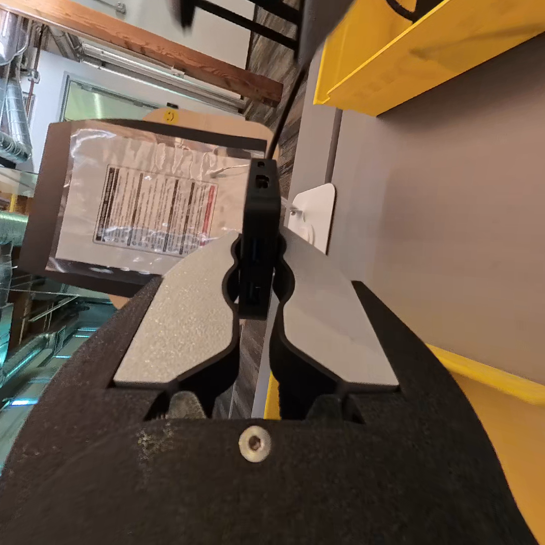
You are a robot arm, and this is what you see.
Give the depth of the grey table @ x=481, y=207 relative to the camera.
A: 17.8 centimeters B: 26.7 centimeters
B
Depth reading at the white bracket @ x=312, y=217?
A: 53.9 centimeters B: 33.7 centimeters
A
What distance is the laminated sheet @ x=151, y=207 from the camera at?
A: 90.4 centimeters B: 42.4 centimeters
B
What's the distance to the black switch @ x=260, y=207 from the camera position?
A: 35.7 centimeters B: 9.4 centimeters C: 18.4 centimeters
B
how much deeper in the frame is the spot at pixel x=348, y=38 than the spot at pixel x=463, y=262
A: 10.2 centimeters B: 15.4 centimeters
A
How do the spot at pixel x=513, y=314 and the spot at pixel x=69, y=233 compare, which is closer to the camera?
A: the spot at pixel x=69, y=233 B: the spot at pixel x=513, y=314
B
